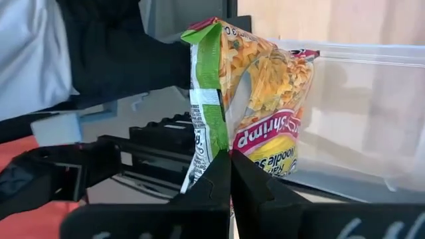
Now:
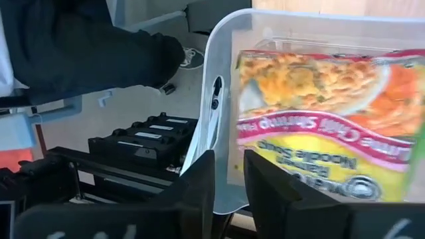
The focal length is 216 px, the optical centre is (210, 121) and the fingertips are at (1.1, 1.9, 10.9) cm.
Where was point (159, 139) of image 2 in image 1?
[184, 129]
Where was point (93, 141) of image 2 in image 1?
[133, 129]
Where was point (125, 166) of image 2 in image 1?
[159, 147]
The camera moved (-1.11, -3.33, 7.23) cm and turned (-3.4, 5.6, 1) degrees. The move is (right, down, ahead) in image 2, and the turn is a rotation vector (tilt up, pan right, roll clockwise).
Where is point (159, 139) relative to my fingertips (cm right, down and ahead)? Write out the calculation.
In image 1: (184, 129)
Lens distortion: small
With the camera's turn undone = (184, 129) rotated by (3.4, -5.6, -1) degrees = (162, 117)
Parallax in y = 117 - 139 = -22 px
Pixels from centre = 117 - 121 = -4 px
Depth = (focal length * move down - pixels from centre * move ahead) / parallax = (216 * (-3.33) - (-4) * 7.23) / (-22) = (-719.28 - (-28.92)) / (-22) = -690.36 / (-22) = 31.4 cm
Right of the camera = (x - centre x) * depth / focal length = (159 - 210) * 31.4 / 216 = -7.4 cm
Down from the camera = (y - centre y) * depth / focal length = (139 - 121) * 31.4 / 216 = 2.6 cm
From the fingertips = (right, down, depth) - fingertips = (-7.4, 2.6, 31.4) - (1.1, 1.9, 10.9) = (-8.5, 0.7, 20.5) cm
Between the fingers? no
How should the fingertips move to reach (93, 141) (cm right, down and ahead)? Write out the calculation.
In image 1: (133, 129)
Lens distortion: small
With the camera's turn undone = (133, 129) rotated by (3.4, -5.6, -1) degrees = (108, 118)
Parallax in y = 118 - 141 = -23 px
Pixels from centre = 118 - 121 = -3 px
Depth = (focal length * move down - pixels from centre * move ahead) / parallax = (216 * (-3.33) - (-3) * 7.23) / (-23) = (-719.28 - (-21.69)) / (-23) = -697.59 / (-23) = 30.3 cm
Right of the camera: about -16.6 cm
Down from the camera: about 2.9 cm
From the fingertips = (right, down, depth) - fingertips = (-16.6, 2.9, 30.3) - (1.1, 1.9, 10.9) = (-17.7, 1.0, 19.4) cm
Between the fingers? no
